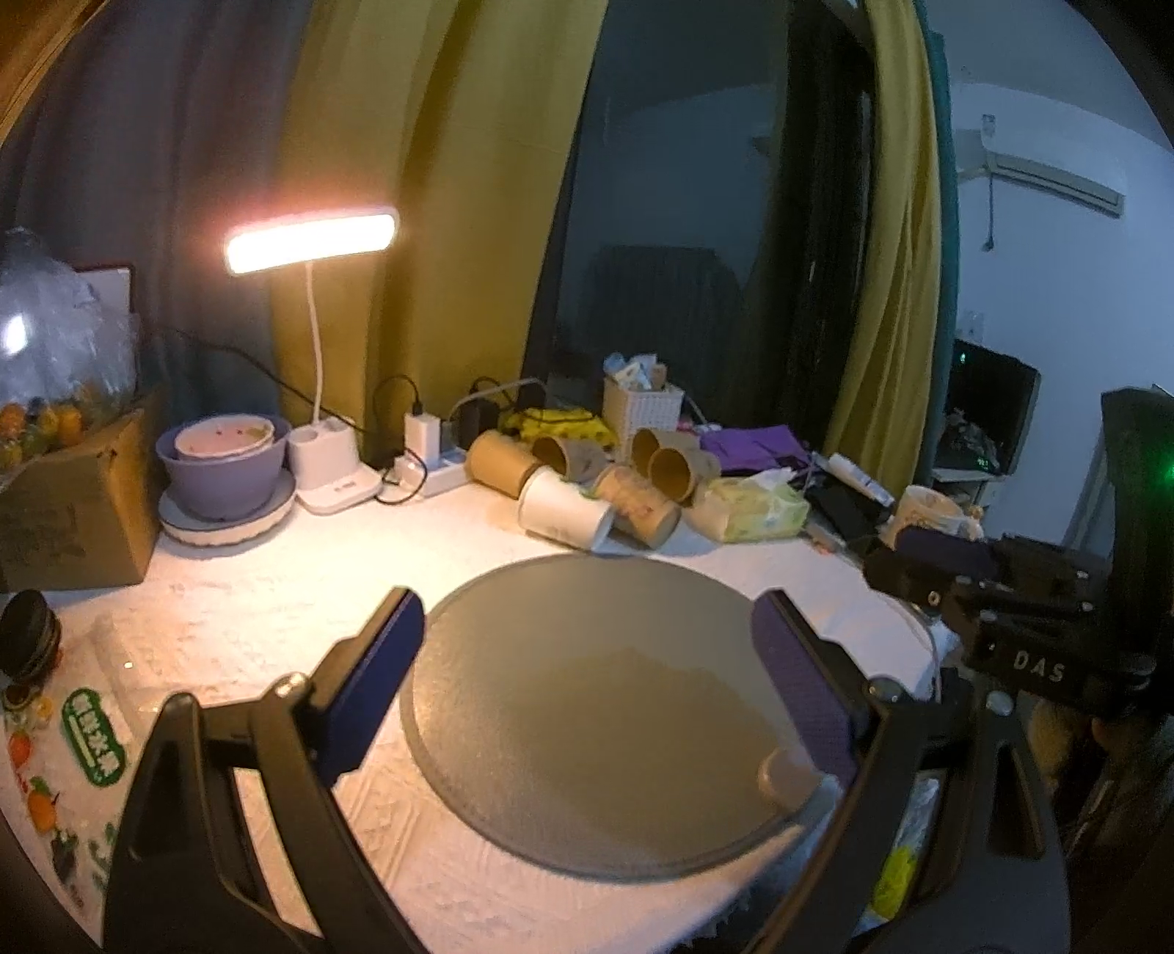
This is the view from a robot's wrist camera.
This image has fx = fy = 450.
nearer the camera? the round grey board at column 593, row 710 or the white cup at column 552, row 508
round grey board
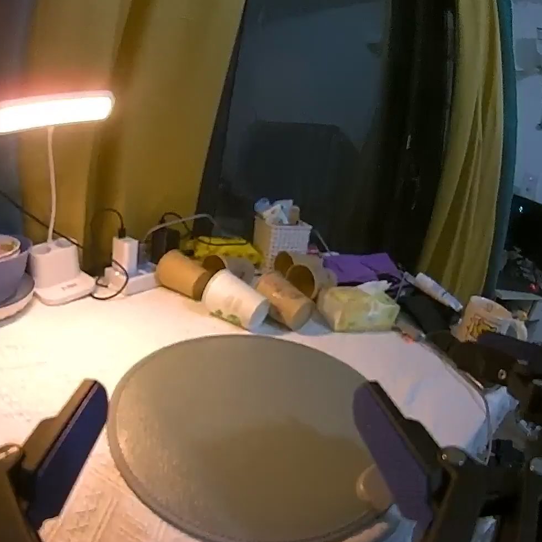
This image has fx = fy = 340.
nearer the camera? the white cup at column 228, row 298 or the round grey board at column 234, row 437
round grey board
